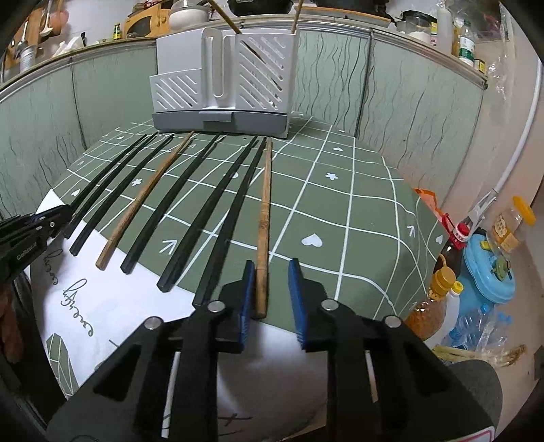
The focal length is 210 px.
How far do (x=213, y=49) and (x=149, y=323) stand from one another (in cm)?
32.4

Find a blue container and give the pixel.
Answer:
[490, 269]

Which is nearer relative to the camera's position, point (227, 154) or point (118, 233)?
point (118, 233)

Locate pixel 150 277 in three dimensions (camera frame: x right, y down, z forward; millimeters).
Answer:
(-79, 40, 118)

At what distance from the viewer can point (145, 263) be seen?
0.126 m

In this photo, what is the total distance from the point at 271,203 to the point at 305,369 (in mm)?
132

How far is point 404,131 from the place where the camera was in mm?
540

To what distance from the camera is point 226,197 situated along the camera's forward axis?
0.602 feet

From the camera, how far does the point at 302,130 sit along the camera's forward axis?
0.343 m

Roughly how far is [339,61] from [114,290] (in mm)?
741

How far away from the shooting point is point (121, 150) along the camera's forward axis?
0.882ft

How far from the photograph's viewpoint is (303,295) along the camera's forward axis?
87 mm

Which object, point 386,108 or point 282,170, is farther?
point 386,108

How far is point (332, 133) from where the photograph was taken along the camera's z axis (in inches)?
13.70

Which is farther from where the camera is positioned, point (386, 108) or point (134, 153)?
point (386, 108)

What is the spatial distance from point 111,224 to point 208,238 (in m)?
0.098

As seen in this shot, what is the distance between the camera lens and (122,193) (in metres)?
0.181

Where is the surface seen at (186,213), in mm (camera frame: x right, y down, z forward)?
(-70, -3, 165)
